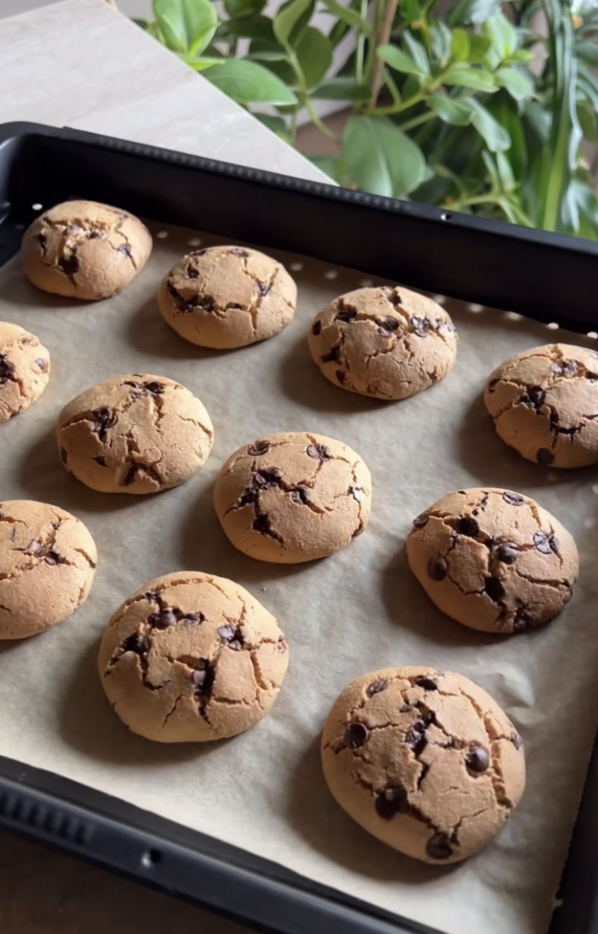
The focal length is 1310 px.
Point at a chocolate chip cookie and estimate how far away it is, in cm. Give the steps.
Location: (424, 761)
Edge pixels: (338, 698), (504, 821)
Size in pixels = √((504 - 338)² + (821 - 698)²) = 207 px
True size ≈ 7.5 cm
Depth = focal length · true size / size in pixels = 1310 · 7.5 / 207 = 47.5 cm
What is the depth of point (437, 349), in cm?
61.2
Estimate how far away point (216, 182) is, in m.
0.655
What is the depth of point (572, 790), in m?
0.478
